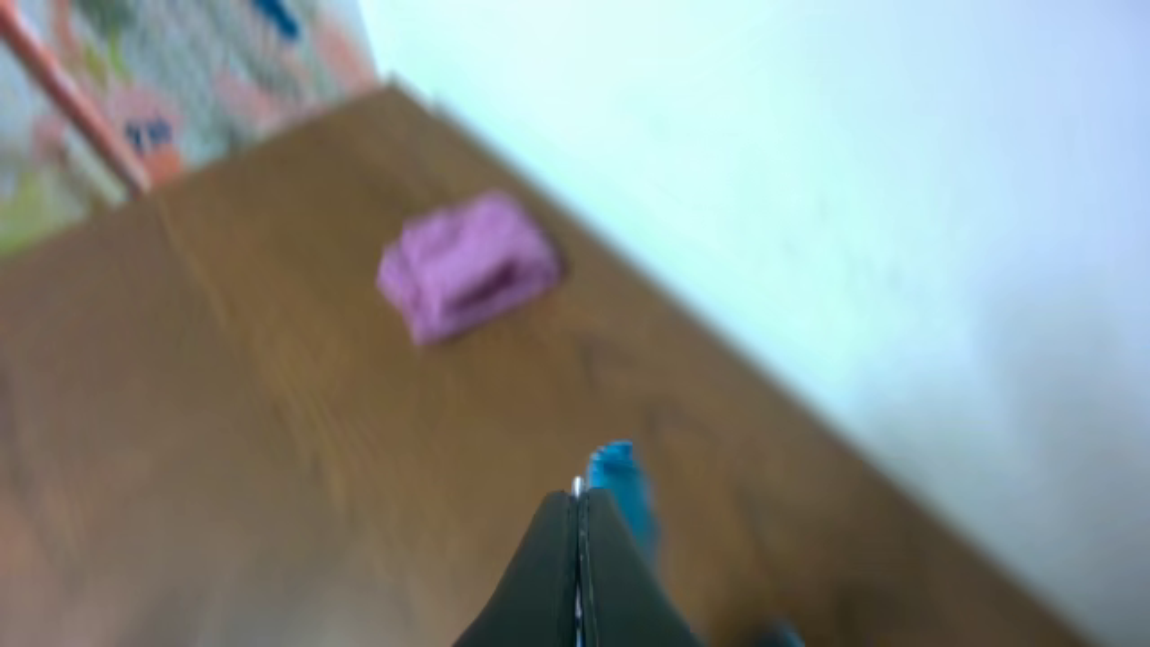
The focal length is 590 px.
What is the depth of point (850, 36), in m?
0.333
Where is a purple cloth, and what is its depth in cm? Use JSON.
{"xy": [469, 263], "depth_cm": 55.6}
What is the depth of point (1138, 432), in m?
0.327
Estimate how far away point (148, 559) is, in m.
0.450
